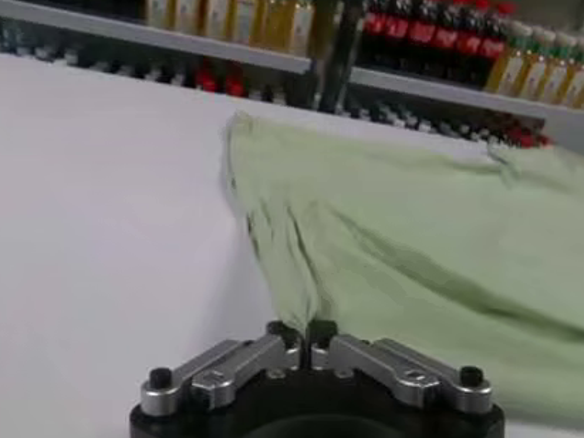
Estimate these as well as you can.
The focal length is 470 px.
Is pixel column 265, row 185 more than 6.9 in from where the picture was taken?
yes
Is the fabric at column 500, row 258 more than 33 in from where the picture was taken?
no
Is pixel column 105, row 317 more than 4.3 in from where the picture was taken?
yes
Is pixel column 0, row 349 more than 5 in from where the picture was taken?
yes
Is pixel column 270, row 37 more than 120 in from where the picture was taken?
no
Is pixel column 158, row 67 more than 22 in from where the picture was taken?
yes
